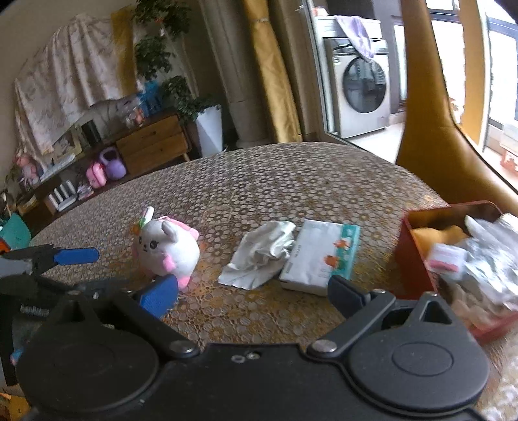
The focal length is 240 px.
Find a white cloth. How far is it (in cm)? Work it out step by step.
Position in the image: (261, 255)
Opposite edges: (240, 287), (283, 221)
Span in the image = √((283 - 240)² + (287 - 221)²) = 79 px
Real span ≈ 11.3 cm
Distance from the camera = focal length × real span / span in the image = 240 × 11.3 / 79 = 34.3 cm
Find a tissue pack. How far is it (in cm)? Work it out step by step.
Position in the image: (324, 250)
Opposite edges: (291, 251), (353, 263)
Span in the image = √((353 - 291)² + (263 - 251)²) = 63 px
Real span ≈ 8.3 cm
Distance from the camera = focal length × real span / span in the image = 240 × 8.3 / 63 = 31.6 cm
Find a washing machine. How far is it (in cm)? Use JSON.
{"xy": [360, 84], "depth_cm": 150.4}
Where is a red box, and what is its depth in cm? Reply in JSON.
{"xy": [418, 279], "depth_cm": 22.0}
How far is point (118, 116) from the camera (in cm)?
164.2
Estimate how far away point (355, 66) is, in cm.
139.7
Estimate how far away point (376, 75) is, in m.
1.489
